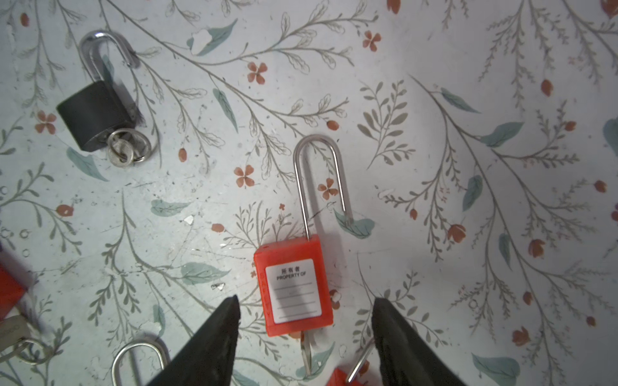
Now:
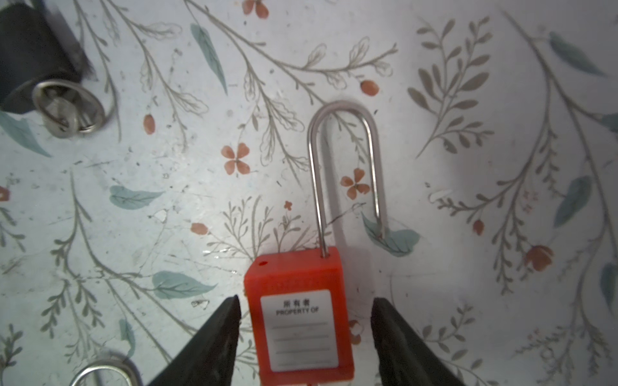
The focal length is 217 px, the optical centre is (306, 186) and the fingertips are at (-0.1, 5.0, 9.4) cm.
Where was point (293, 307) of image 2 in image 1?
[288, 273]
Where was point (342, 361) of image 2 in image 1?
[324, 310]
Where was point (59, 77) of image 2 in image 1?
[124, 126]
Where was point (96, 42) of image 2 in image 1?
[147, 102]
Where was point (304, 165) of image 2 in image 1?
[292, 178]
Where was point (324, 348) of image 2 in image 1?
[311, 302]
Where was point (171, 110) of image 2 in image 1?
[198, 145]
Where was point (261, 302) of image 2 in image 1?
[266, 271]
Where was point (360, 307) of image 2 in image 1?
[337, 279]
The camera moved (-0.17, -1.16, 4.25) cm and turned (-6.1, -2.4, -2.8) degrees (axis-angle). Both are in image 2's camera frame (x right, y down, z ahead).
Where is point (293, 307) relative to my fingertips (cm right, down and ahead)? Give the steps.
In image 1: (288, 273)
Lens distortion: small
Without the rotation = (288, 273) rotated by (6.1, 2.4, 2.8) degrees = (294, 246)
Parallax in y = 246 - 307 = -61 px
Pixels from centre = 246 - 186 = 60 px
Depth = (focal length · move down - pixels from centre · move ahead) / parallax = (217 · (-1.16) - 60 · 4.25) / (-61) = (-251.72 - 255) / (-61) = -506.72 / (-61) = 8.3 cm
Right of the camera ≈ -0.5 cm
Down from the camera ≈ 4.3 cm
From the fingertips = (right, down, depth) - fingertips = (-0.5, 4.3, 8.3) - (-0.1, 5.0, 9.4) = (-0.4, -0.7, -1.1) cm
Would the fingertips close on that exact spot? maybe
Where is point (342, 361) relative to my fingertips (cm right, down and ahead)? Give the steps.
In image 1: (324, 310)
Lens distortion: small
Without the rotation = (324, 310) rotated by (6.1, 2.4, 2.8) degrees = (327, 282)
Parallax in y = 282 - 361 = -79 px
Pixels from centre = 282 - 186 = 96 px
Depth = (focal length · move down - pixels from centre · move ahead) / parallax = (217 · (-1.16) - 96 · 4.25) / (-79) = (-251.72 - 408) / (-79) = -659.72 / (-79) = 8.4 cm
Right of the camera ≈ 1.4 cm
Down from the camera ≈ 6.3 cm
From the fingertips = (right, down, depth) - fingertips = (1.4, 6.3, 8.4) - (-0.1, 5.0, 9.4) = (1.5, 1.3, -1.0) cm
Would the fingertips close on that exact spot? yes
